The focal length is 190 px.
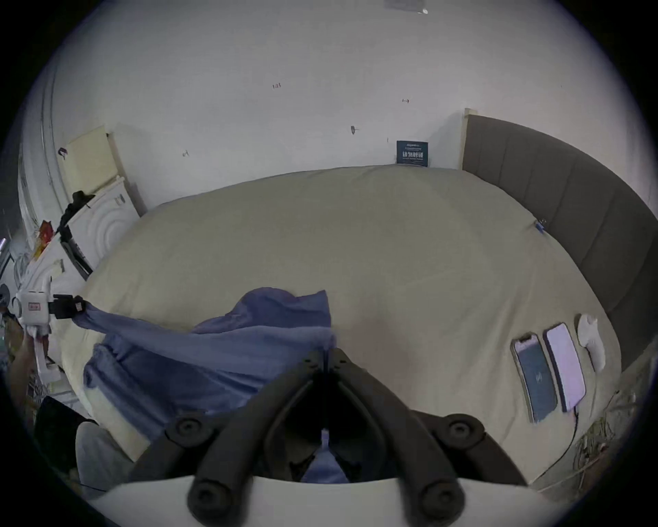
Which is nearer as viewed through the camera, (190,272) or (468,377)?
(468,377)

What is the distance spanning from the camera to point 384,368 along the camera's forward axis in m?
0.22

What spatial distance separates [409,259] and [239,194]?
29.20 inches

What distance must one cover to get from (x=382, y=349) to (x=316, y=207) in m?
0.43

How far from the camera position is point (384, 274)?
0.33 metres

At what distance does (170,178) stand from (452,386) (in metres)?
1.58

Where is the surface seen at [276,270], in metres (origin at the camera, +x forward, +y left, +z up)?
(0.366, 0.101, -0.012)

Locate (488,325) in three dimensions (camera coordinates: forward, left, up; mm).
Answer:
(226, -247, -95)

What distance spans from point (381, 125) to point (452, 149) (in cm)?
42.1

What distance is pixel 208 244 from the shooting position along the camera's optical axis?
1.542 feet

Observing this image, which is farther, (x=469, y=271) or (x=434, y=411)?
(x=469, y=271)

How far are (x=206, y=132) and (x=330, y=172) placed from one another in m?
0.75

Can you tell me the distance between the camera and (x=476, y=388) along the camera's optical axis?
17.1cm

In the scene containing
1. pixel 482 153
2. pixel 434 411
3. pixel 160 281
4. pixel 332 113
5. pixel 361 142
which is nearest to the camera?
pixel 434 411

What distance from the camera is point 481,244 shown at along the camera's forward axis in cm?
34.6

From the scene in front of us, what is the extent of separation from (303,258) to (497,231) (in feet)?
1.57

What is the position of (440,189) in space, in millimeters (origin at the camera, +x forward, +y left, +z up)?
(574, -385, 259)

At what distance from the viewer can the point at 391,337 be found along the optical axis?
0.25 m

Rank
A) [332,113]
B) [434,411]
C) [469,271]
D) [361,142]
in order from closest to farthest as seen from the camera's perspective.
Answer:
[434,411] < [469,271] < [332,113] < [361,142]

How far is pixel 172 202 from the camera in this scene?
976 mm

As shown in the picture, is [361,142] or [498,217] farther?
[361,142]

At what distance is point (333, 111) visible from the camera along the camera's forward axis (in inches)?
29.12

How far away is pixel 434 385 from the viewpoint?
0.19m
